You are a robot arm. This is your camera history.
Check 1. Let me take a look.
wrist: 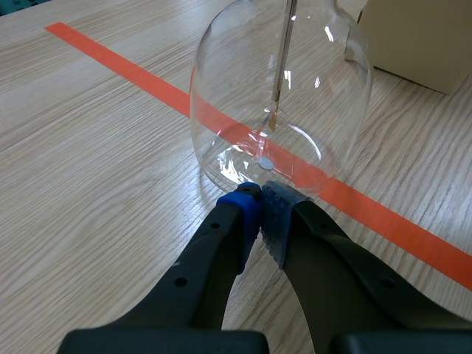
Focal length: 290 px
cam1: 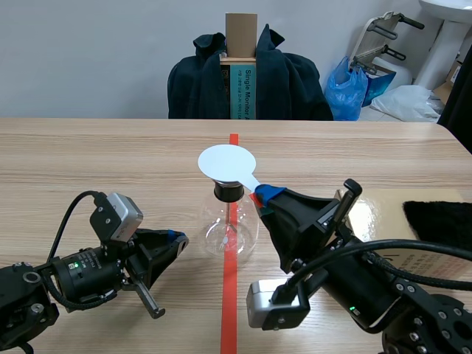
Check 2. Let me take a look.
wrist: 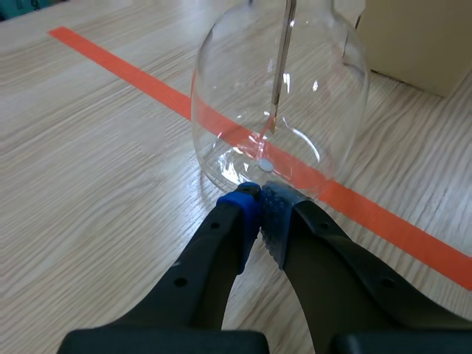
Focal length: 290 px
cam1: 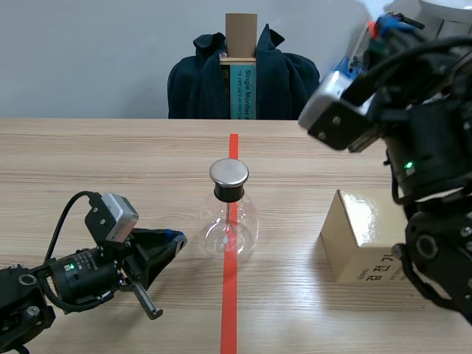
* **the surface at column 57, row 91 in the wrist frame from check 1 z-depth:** 24 cm
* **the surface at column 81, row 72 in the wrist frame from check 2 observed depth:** 26 cm
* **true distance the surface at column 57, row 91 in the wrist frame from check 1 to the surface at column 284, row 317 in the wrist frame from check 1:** 24 cm
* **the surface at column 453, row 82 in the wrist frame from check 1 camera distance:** 23 cm
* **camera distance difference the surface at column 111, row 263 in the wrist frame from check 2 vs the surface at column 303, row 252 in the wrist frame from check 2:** 6 cm
